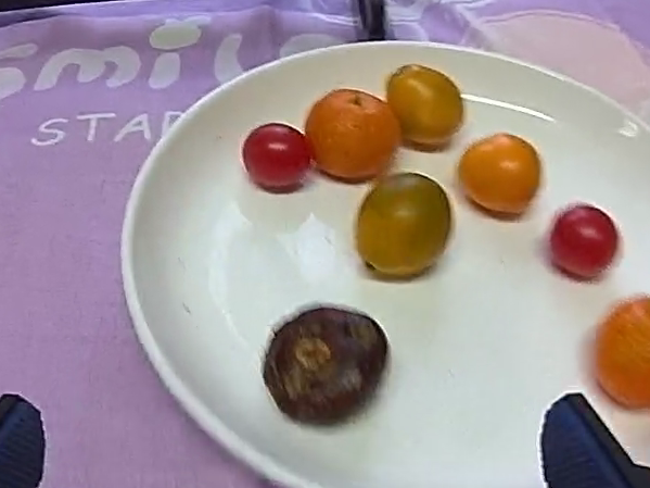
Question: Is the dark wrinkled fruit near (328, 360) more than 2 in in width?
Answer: Nope.

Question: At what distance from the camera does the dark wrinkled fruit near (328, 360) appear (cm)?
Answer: 21 cm.

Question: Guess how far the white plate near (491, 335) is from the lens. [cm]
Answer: 25 cm.

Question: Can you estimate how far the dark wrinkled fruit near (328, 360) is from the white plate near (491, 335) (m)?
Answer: 0.07 m.

